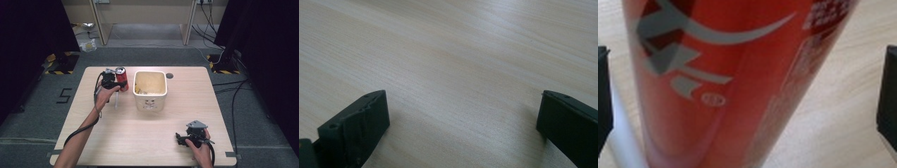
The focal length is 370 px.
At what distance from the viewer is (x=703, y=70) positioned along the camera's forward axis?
86mm

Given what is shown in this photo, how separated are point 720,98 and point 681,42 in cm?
2.1

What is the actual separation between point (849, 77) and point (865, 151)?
4.4cm

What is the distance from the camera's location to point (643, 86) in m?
0.09

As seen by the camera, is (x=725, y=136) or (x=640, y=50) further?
(x=725, y=136)

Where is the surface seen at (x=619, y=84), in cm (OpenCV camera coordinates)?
(-6.7, 0.0, 19.2)

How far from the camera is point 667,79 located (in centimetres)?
9.3

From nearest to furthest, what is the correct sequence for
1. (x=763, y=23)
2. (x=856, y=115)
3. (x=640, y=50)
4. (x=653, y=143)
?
(x=763, y=23), (x=640, y=50), (x=653, y=143), (x=856, y=115)

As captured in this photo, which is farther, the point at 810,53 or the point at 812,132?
the point at 812,132

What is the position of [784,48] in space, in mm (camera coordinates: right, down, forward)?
(8, -8, 80)

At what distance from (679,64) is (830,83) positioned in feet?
0.47

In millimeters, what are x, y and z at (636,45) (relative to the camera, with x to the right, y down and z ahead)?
(-28, -10, 93)

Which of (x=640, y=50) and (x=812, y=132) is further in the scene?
(x=812, y=132)

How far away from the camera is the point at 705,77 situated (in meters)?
0.09

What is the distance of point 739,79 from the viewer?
0.289 ft

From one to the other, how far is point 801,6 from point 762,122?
1.94 inches

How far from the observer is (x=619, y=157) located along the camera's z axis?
17.2 cm

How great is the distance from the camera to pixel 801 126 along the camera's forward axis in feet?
0.65

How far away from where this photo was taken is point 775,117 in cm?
11.2

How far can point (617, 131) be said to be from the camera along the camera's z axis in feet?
0.58

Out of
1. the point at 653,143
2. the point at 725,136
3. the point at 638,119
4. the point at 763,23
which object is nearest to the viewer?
the point at 763,23
